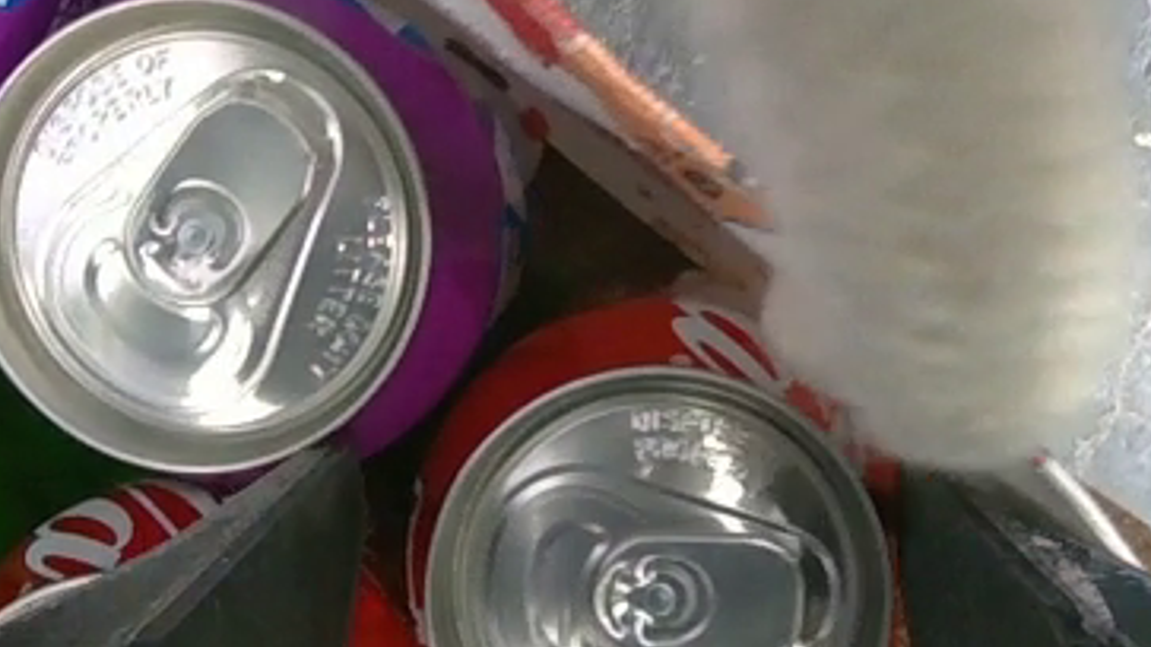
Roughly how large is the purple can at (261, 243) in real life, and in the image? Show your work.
True size ~ 6.1 cm
Edges: (9, 83), (461, 371)
Size in pixels = sqrt((461 - 9)**2 + (371 - 83)**2) = 536 px
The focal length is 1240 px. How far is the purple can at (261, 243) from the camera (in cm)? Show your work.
Depth = focal length * true size / size in pixels = 1240 * 6.1 / 536 = 14.1 cm
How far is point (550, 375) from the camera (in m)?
0.145
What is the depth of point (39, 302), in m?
0.143
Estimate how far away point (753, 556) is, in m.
0.139
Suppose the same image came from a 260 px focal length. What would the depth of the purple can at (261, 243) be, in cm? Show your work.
Depth = focal length * true size / size in pixels = 260 * 6.1 / 536 = 3.0 cm
